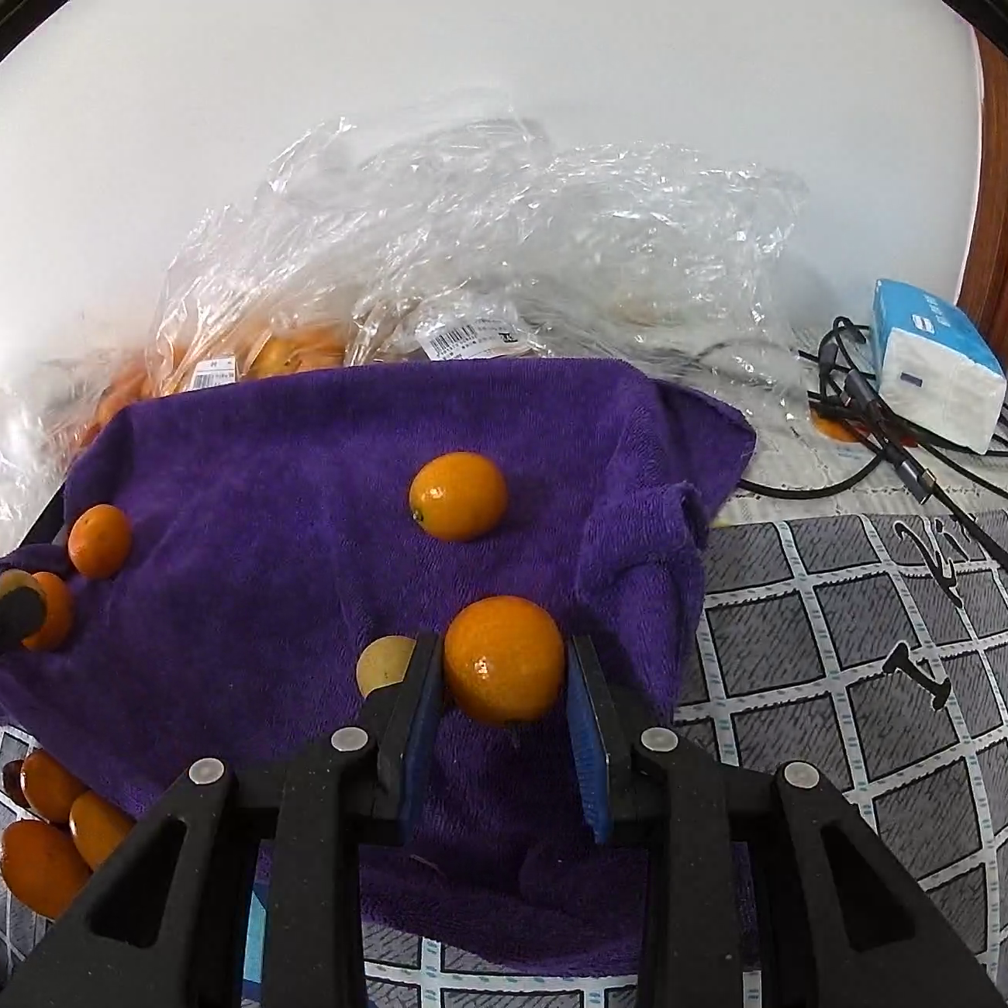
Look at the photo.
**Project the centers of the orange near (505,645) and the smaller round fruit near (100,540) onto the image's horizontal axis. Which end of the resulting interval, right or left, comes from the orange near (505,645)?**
right

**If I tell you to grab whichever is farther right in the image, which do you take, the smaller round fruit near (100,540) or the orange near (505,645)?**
the orange

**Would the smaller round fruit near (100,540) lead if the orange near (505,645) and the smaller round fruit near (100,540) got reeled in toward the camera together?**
no

